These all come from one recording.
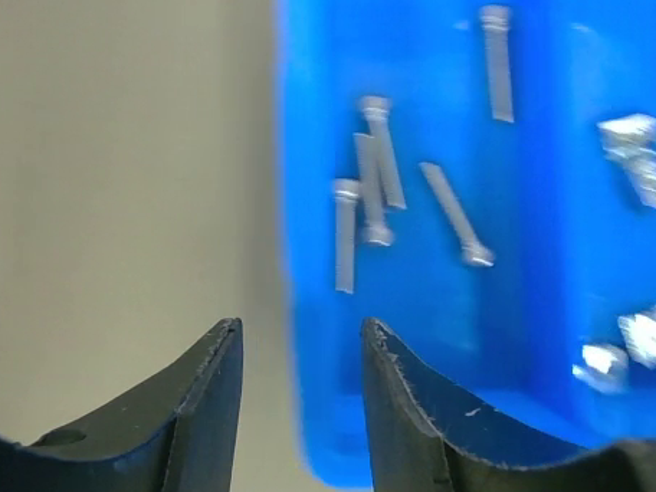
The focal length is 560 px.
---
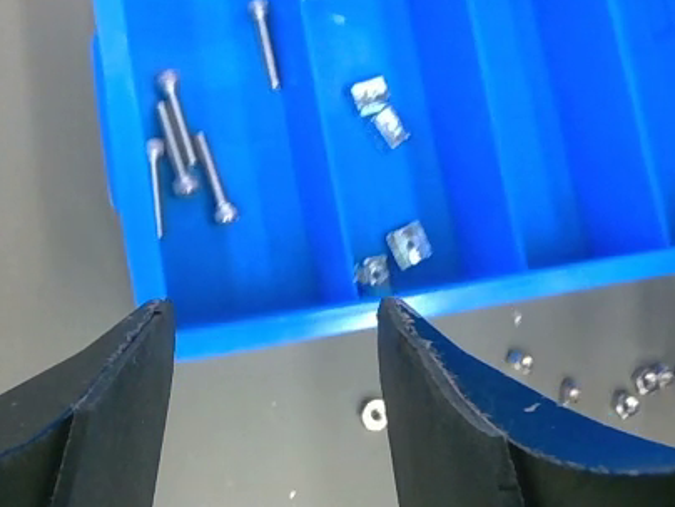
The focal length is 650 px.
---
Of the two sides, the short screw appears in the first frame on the right.
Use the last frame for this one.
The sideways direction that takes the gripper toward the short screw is left.
